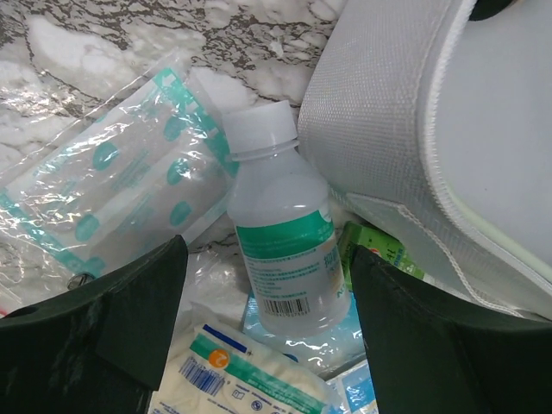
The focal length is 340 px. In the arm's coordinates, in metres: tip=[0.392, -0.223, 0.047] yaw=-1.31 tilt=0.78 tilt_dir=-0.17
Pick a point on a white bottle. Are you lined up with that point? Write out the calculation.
White bottle: at (280, 234)
Going straight down, the gripper lands at: (263, 253)
Gap right in the image: about 0.001 m
Gap up in the image: about 0.012 m
Image right, in the arm's axes = (cos(yaw), sin(yaw)) = (cos(-1.31), sin(-1.31)) = (0.258, -0.966)
Image up, in the arm's axes = (-sin(yaw), cos(yaw)) = (0.966, 0.258)
Move = gap right * image right + gap up * image up = 0.001 * (0.258, -0.966) + 0.012 * (0.966, 0.258) = (0.012, 0.002) m
New position = tip + move = (0.392, -0.223) + (0.012, 0.002) = (0.404, -0.221) m
Distance to move = sqrt(0.012^2 + 0.002^2) = 0.012 m
Lined up (within 0.02 m)? 0.012 < 0.02, so yes
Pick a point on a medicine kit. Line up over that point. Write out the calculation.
Medicine kit: at (388, 113)
Going straight down, the gripper lands at: (263, 253)
Gap right in the image: about 0.021 m
Gap up in the image: about 0.055 m
Image right, in the arm's axes = (cos(yaw), sin(yaw)) = (cos(-1.31), sin(-1.31)) = (0.258, -0.966)
Image up, in the arm's axes = (-sin(yaw), cos(yaw)) = (0.966, 0.258)
Move = gap right * image right + gap up * image up = 0.021 * (0.258, -0.966) + 0.055 * (0.966, 0.258) = (0.059, -0.006) m
New position = tip + move = (0.392, -0.223) + (0.059, -0.006) = (0.451, -0.229) m
Distance to move = sqrt(0.059^2 + (-0.006)^2) = 0.059 m
Lined up already (within 0.02 m)? 0.059 >= 0.02, so no
